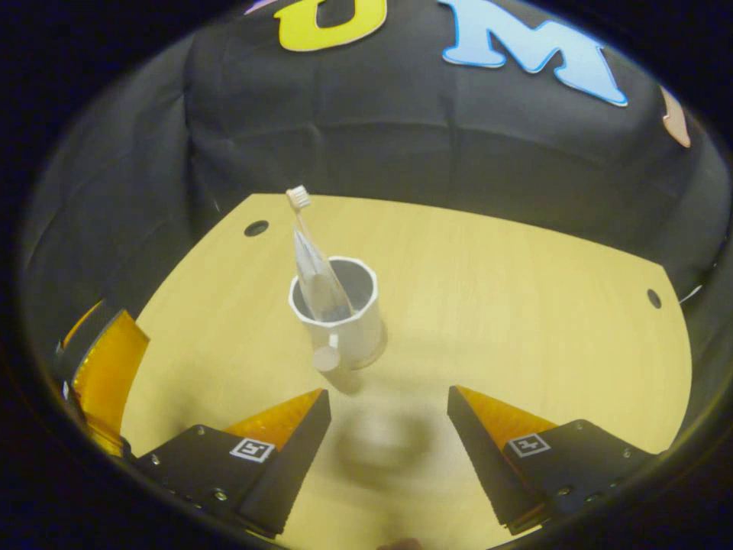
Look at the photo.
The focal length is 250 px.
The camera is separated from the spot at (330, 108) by 42 cm.
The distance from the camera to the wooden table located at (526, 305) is 29 cm.
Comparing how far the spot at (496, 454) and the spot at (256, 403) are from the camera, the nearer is the spot at (496, 454).
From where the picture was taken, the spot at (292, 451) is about 8 cm away.
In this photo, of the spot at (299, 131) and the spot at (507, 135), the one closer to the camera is the spot at (507, 135).
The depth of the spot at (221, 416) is 20 cm.
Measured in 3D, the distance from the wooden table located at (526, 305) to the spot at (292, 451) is 33 cm.
